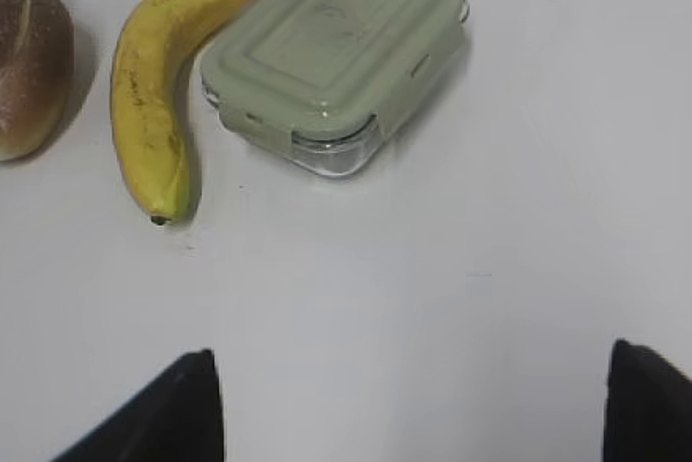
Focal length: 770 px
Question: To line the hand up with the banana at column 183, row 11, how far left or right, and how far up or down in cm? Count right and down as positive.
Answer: (-13.0, -0.6)

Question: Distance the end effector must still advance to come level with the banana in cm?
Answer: 38.5

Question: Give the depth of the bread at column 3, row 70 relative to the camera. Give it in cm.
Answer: 41.3

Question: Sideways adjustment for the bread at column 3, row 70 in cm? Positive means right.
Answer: -21.0

